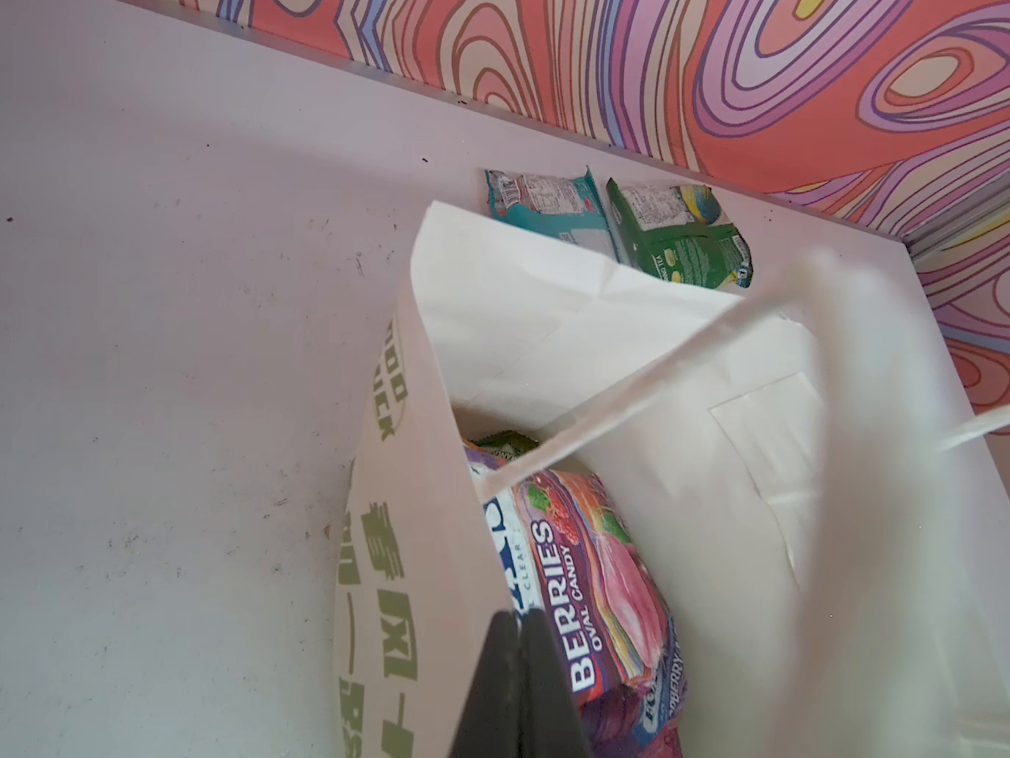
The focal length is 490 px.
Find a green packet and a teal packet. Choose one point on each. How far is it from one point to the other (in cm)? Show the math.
Green packet: pixel (683, 241), depth: about 52.1 cm
Teal packet: pixel (546, 205), depth: about 47.2 cm
Difference across the image: about 15.0 cm
Depth difference = 52.1 - 47.2 = 4.9 cm
Straight-line distance = sqrt(difference across the image^2 + depth difference^2) = sqrt(15.0^2 + 4.9^2) = 15.8 cm
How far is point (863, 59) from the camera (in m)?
0.550
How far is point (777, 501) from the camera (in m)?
0.215
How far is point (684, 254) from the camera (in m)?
0.517
